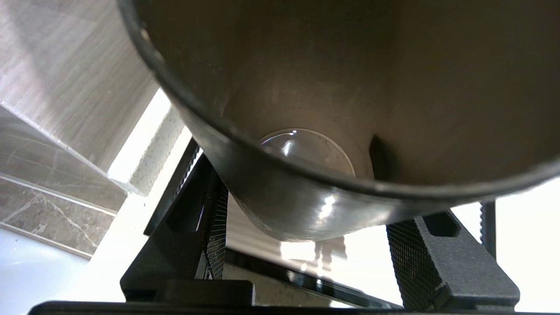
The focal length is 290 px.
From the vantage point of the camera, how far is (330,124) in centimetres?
13.1

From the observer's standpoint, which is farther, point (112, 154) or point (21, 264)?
point (21, 264)

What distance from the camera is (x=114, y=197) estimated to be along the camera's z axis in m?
0.508

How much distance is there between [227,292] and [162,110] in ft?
0.681

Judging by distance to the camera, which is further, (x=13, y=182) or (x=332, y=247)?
(x=13, y=182)

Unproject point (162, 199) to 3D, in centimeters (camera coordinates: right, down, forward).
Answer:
(-7.9, 2.4, 19.4)

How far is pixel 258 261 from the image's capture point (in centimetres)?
17.3

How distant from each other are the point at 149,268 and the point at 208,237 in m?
0.017

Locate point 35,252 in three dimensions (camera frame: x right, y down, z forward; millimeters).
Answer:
(-379, 137, 444)

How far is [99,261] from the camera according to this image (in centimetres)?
22.9

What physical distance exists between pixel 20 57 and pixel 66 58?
24 mm

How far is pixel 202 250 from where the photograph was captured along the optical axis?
0.079 metres

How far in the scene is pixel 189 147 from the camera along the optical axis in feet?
0.693

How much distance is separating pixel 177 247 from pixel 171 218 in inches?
0.45

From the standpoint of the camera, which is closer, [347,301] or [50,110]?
[50,110]

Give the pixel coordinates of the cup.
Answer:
(349,109)

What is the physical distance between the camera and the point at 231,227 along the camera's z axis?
0.180 meters

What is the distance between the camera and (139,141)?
225 millimetres
